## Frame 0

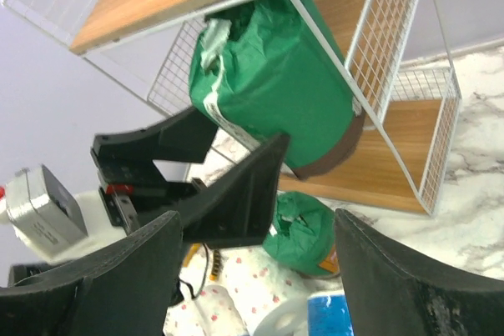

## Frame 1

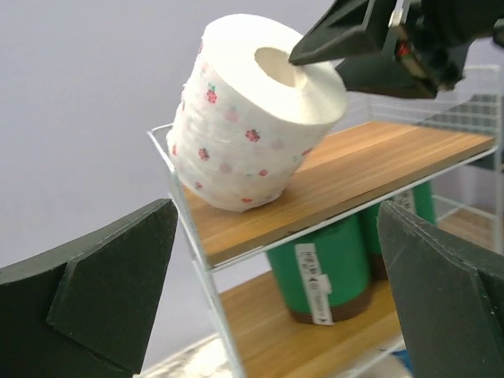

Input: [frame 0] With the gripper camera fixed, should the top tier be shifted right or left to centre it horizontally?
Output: right
